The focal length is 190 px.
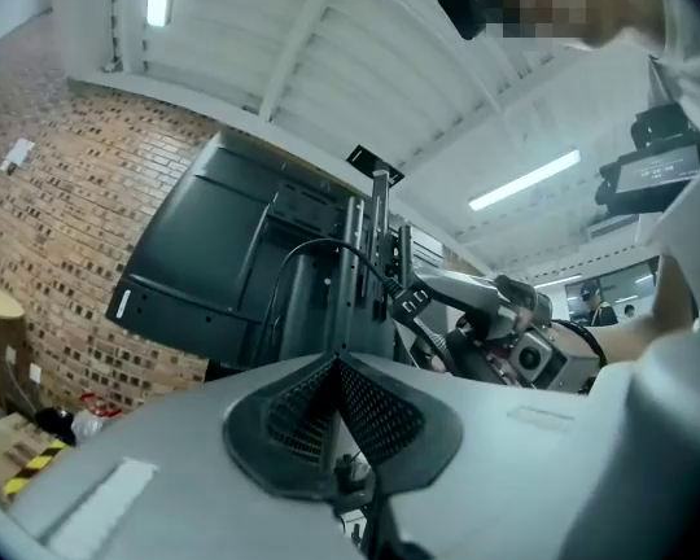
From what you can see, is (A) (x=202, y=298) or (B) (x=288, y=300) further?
(B) (x=288, y=300)

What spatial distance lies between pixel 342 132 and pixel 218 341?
1.81 metres

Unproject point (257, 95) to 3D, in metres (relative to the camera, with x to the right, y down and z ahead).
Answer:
(-0.716, -1.474, 1.062)

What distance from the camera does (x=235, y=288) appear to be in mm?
405

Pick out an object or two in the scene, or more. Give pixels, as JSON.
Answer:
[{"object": "cable", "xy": [320, 241]}]

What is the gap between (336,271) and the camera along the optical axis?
0.48 meters

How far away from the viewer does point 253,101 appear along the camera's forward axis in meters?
1.11

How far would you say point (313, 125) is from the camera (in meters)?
1.37

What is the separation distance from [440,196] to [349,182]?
110.9 centimetres

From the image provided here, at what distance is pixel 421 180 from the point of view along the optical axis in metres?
1.85

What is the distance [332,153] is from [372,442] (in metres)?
2.04

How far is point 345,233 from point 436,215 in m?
2.32

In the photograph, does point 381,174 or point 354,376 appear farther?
point 381,174

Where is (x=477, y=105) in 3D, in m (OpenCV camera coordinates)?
(1.028, -1.307, 1.037)

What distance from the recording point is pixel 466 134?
3.898 feet

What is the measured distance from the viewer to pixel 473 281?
6.04 inches

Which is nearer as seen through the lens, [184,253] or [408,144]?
[184,253]

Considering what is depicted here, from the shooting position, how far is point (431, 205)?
221.2cm
